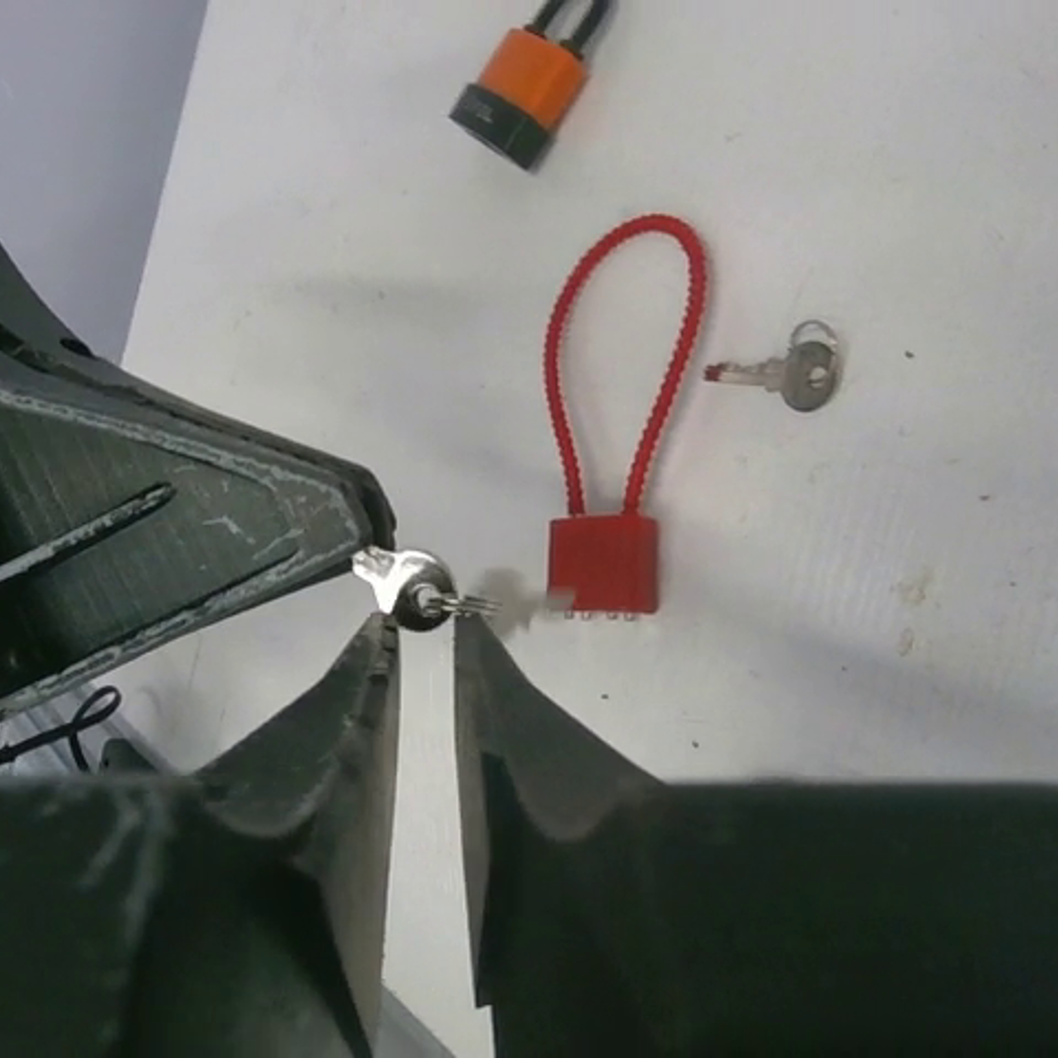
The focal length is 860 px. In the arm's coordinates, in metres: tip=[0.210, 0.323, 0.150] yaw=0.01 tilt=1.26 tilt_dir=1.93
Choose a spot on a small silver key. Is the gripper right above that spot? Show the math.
Small silver key: at (415, 589)
Going straight down, the gripper lands at: (782, 672)
Gap right in the picture ≈ 0.000 m
Gap up in the picture ≈ 0.008 m
Picture right, in the arm's axes = (cos(yaw), sin(yaw)) = (cos(0.01), sin(0.01)) = (1.000, 0.010)
Picture up, in the arm's axes = (-sin(yaw), cos(yaw)) = (-0.010, 1.000)
Move = gap right * picture right + gap up * picture up = 0.000 * (1.000, 0.010) + 0.008 * (-0.010, 1.000) = (0.000, 0.008) m
Target = tip + move = (0.210, 0.323) + (0.000, 0.008) = (0.210, 0.331) m
Length of the move = sqrt(0.000^2 + 0.008^2) = 0.008 m
Lined up (within 0.02 m)? 0.008 < 0.02, so yes
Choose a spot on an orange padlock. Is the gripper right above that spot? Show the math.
Orange padlock: at (523, 98)
Going straight down, the gripper lands at: (782, 672)
Gap right in the picture ≈ -0.068 m
Gap up in the picture ≈ 0.216 m
Picture right, in the arm's axes = (cos(yaw), sin(yaw)) = (cos(0.01), sin(0.01)) = (1.000, 0.010)
Picture up, in the arm's axes = (-sin(yaw), cos(yaw)) = (-0.010, 1.000)
Move = gap right * picture right + gap up * picture up = -0.068 * (1.000, 0.010) + 0.216 * (-0.010, 1.000) = (-0.070, 0.215) m
Target = tip + move = (0.210, 0.323) + (-0.070, 0.215) = (0.140, 0.538) m
Length of the move = sqrt((-0.070)^2 + 0.215^2) = 0.226 m
Lined up (within 0.02 m)? 0.226 >= 0.02, so no
